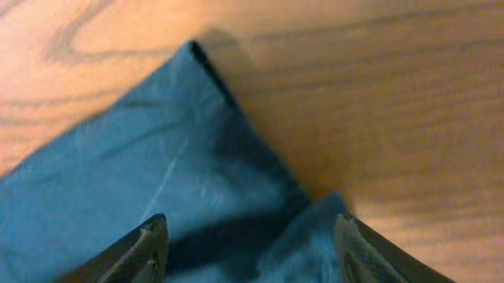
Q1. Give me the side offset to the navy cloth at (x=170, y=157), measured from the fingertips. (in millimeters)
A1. left by 46

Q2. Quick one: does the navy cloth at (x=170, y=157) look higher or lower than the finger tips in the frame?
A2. higher

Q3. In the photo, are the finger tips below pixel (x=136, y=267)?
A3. no

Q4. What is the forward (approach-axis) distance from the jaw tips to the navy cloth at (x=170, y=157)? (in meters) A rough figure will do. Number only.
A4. 0.06

